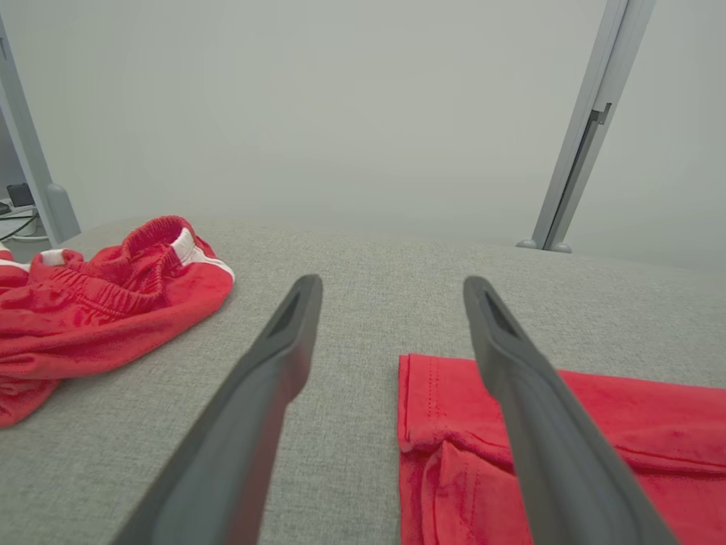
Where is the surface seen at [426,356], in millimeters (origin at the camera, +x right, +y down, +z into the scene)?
(40, 53, 233)

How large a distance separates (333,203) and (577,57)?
0.48 m

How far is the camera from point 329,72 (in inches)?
23.75

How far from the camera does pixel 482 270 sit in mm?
357

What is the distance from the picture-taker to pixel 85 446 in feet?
0.67

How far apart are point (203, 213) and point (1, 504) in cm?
67.0

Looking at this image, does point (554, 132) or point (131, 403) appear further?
point (554, 132)

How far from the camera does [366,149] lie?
66.1 cm

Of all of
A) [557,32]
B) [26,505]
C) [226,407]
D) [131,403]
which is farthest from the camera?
[557,32]

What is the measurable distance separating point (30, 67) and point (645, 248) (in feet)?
3.92

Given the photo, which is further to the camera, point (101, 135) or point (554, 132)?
point (101, 135)

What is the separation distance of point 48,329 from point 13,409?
43 millimetres

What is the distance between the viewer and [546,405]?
6.3 centimetres

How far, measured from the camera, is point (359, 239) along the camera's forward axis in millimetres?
406

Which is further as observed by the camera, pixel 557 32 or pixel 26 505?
pixel 557 32

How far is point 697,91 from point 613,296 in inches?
18.89

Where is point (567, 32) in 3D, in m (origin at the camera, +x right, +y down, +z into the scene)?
(0.309, -0.364, 0.513)

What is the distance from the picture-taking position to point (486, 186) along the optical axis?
0.66 metres

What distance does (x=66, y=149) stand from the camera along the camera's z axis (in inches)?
29.94

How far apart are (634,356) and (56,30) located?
93.5 centimetres

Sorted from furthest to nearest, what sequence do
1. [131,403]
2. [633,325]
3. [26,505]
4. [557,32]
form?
1. [557,32]
2. [633,325]
3. [131,403]
4. [26,505]

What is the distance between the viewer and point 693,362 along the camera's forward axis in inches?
9.79

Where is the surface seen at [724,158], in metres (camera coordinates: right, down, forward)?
(0.629, -0.199, 0.561)
